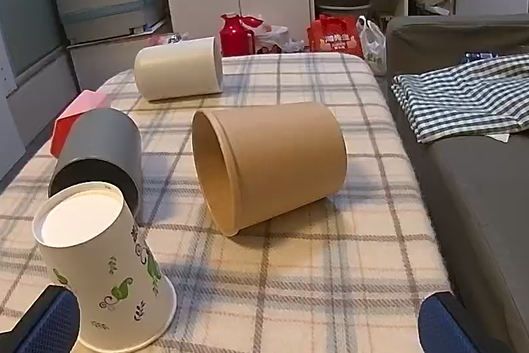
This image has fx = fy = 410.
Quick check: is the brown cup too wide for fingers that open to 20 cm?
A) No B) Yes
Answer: A
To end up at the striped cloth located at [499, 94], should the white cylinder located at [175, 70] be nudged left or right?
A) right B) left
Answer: A
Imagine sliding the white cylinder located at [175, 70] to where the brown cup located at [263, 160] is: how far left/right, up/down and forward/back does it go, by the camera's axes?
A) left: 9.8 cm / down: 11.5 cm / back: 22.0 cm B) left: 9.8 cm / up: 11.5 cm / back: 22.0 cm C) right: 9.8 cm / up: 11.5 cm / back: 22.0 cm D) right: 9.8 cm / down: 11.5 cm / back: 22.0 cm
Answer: D
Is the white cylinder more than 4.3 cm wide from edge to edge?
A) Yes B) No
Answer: A
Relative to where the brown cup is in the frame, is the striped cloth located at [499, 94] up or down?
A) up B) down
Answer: A
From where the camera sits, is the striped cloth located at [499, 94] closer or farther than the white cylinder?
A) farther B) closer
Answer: A
